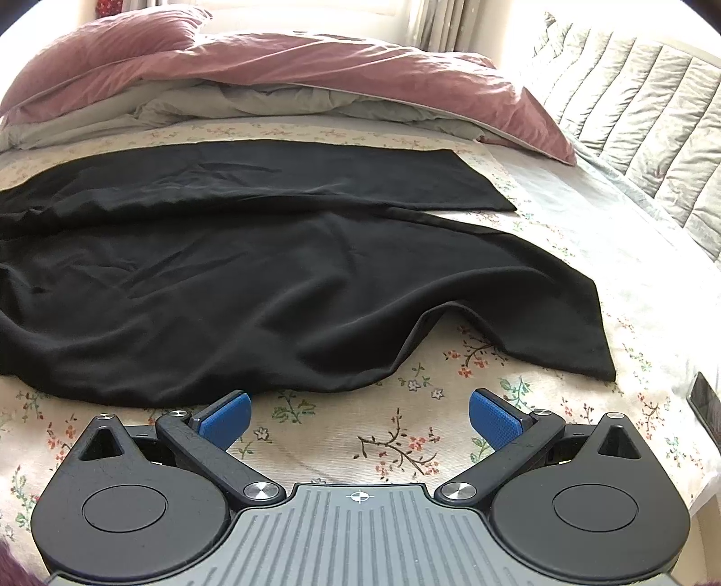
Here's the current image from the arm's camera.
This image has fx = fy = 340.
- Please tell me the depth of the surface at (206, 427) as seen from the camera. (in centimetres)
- 8.9 centimetres from the camera.
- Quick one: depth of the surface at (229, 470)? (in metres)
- Somewhere near 0.063 metres.
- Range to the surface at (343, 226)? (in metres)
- The surface at (343, 226) sits about 0.344 metres away.
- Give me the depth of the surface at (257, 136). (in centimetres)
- I'd estimate 51.3 centimetres.
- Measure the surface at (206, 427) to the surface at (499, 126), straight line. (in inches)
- It comes to 33.1 inches.
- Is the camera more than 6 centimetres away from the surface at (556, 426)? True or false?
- true
